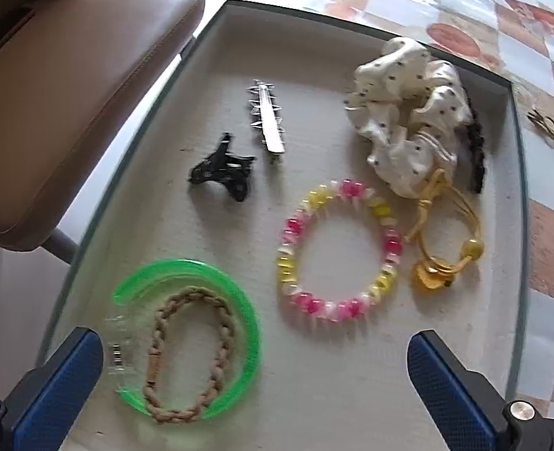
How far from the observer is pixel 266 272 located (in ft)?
0.586

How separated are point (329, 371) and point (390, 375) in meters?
0.031

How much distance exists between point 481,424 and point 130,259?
169 mm

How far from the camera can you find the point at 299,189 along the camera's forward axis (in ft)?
0.643

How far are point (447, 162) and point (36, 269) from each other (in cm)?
88.1

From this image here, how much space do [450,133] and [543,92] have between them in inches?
6.60

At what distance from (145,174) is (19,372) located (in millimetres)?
790

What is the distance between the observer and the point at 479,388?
7.5cm

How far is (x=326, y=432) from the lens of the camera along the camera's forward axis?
0.152 metres

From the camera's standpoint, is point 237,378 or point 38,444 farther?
point 237,378

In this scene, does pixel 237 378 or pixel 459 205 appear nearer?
pixel 237 378

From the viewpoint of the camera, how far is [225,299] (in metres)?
0.167

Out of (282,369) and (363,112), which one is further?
(363,112)

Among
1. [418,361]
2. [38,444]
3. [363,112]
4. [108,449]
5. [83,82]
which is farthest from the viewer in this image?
[83,82]

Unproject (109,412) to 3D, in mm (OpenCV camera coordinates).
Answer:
(-81, 93, 150)

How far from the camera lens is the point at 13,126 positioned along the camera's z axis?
36.1cm

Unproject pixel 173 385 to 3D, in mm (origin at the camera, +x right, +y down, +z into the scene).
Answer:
(-48, 76, 155)

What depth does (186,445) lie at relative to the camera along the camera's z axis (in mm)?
147

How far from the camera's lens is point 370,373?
16.2 centimetres

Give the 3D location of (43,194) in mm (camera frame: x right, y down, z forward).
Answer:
(-255, -35, 340)

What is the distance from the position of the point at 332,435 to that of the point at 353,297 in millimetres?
69

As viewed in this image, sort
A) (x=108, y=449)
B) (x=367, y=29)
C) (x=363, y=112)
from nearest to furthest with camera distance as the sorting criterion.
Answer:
(x=108, y=449)
(x=363, y=112)
(x=367, y=29)

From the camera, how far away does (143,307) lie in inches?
6.44
